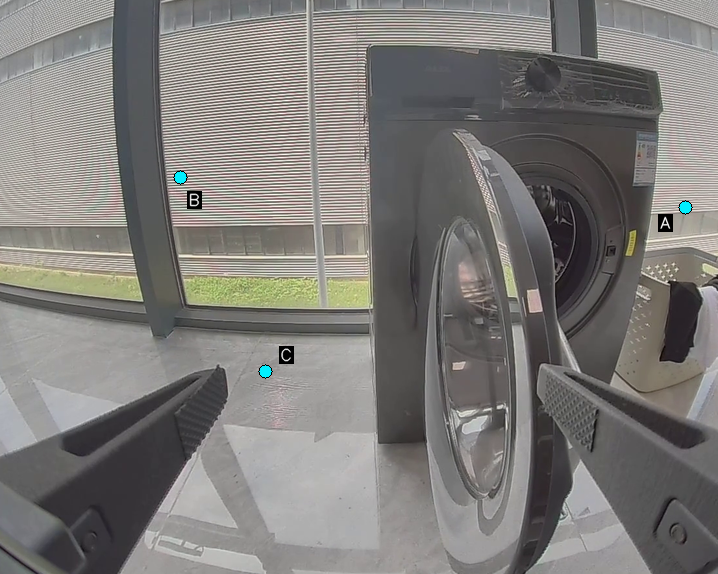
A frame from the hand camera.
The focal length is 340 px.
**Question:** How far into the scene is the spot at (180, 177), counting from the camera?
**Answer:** around 109.8 cm

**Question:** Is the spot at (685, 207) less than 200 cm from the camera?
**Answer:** yes

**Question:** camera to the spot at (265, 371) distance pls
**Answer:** around 106.2 cm

